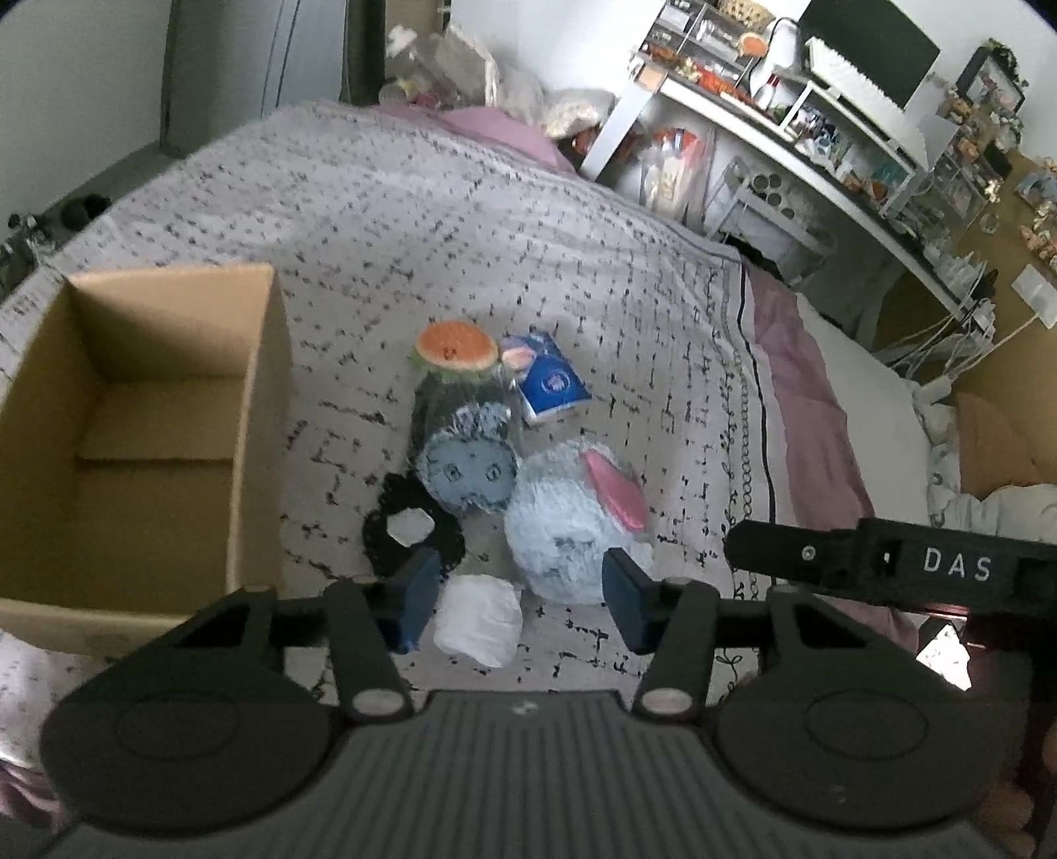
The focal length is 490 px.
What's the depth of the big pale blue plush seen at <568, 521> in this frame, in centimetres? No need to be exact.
About 25 centimetres.
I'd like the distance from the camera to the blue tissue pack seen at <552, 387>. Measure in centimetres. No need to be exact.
About 35 centimetres.
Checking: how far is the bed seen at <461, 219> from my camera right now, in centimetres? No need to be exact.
About 51 centimetres.
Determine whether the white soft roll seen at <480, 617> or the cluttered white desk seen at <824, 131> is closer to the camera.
The white soft roll.
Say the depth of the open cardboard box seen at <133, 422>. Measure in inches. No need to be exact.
About 10 inches.
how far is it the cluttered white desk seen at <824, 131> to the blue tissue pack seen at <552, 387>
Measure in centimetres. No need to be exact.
About 107 centimetres.
